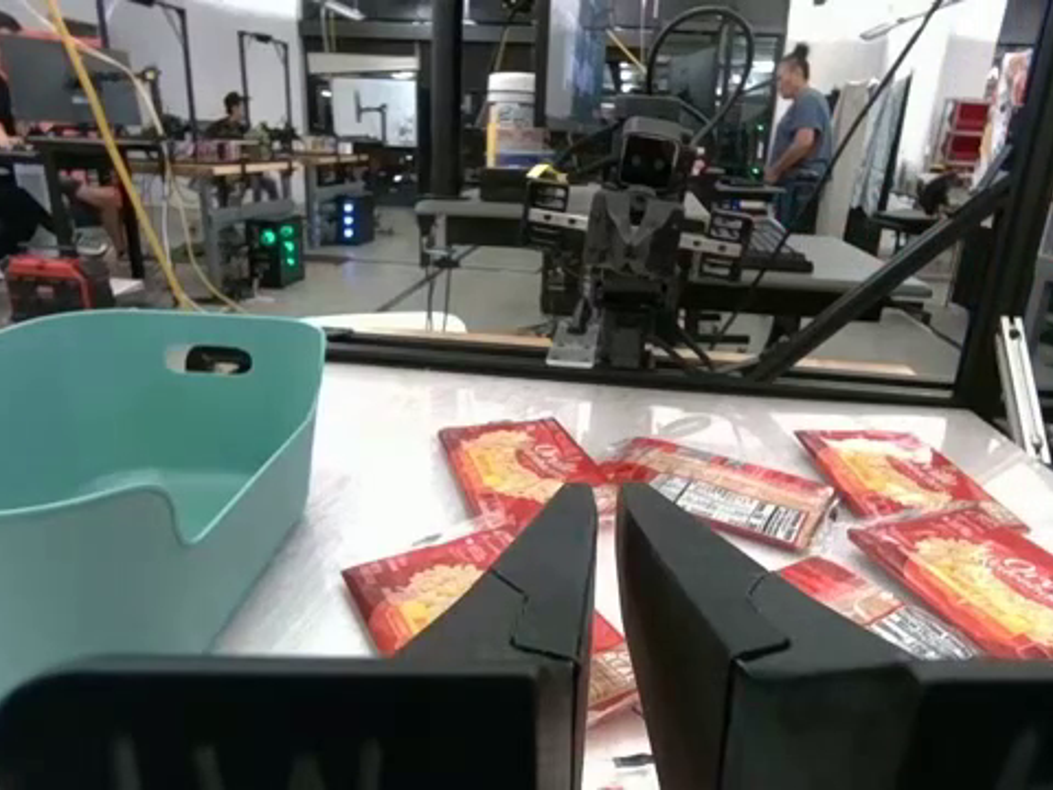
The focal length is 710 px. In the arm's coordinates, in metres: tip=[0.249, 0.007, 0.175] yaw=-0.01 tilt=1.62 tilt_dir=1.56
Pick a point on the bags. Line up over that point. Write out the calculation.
Bags: pixel (711, 488)
Where the gripper would land: below the picture
Error right in the picture ≈ 0.117 m
Error up in the picture ≈ 0.368 m
Picture right, in the arm's axes = (cos(yaw), sin(yaw)) = (cos(-0.01), sin(-0.01)) = (1.000, -0.010)
Picture up, in the arm's axes = (-sin(yaw), cos(yaw)) = (0.010, 1.000)
Move = error right × picture right + error up × picture up = 0.117 × (1.000, -0.010) + 0.368 × (0.010, 1.000) = (0.121, 0.367) m
Target = tip + move = (0.249, 0.007) + (0.121, 0.367) = (0.370, 0.374) m
Length of the move = √(0.121² + 0.367²) = 0.386 m
Lined up before moving (within 0.02 m)? 0.386 ≥ 0.02, so no
